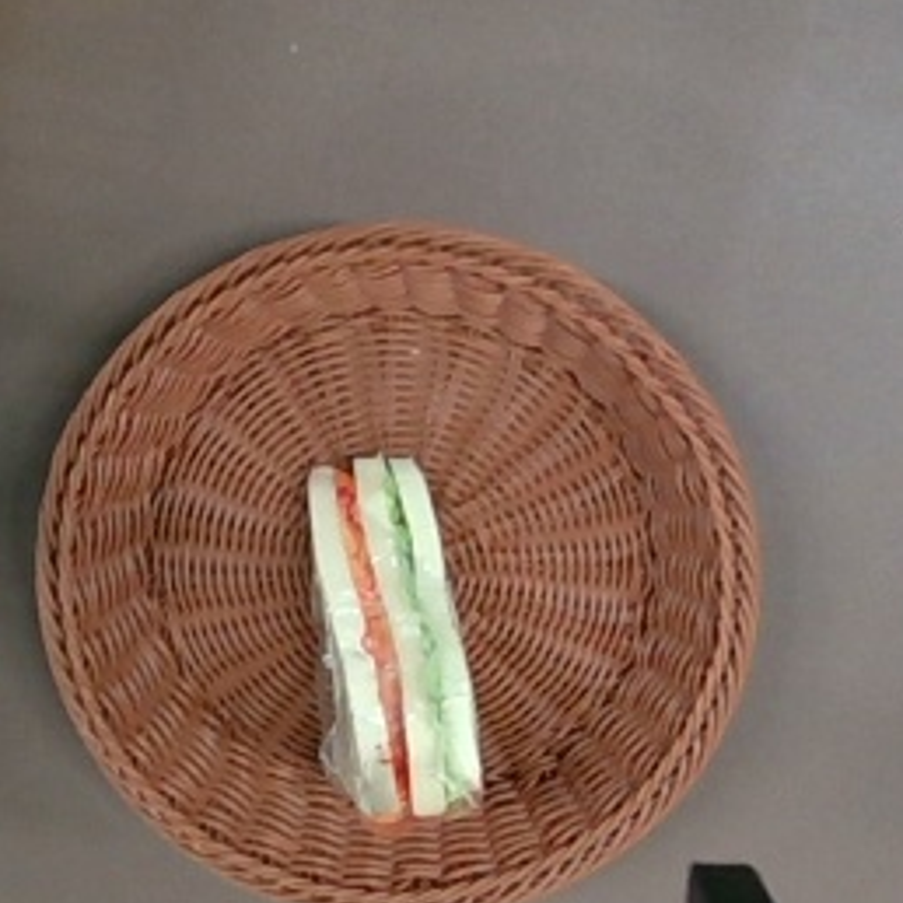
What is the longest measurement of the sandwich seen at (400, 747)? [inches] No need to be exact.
6 inches
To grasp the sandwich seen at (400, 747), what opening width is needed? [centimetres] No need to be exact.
5 centimetres
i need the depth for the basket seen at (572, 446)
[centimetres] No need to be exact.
58 centimetres
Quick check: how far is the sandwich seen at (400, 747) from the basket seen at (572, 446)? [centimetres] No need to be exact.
15 centimetres
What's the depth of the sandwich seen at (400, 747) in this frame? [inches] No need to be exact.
20 inches
